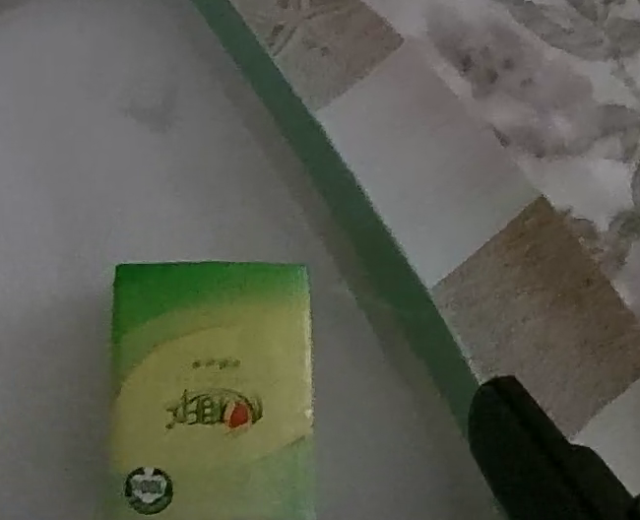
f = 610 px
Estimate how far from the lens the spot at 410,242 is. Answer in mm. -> 182 mm
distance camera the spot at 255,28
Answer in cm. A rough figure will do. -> 20 cm
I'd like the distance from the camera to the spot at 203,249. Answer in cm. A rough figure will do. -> 17 cm
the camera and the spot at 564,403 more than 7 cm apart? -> yes
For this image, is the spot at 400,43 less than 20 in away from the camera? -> yes
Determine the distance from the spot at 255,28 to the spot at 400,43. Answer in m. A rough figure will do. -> 0.05 m
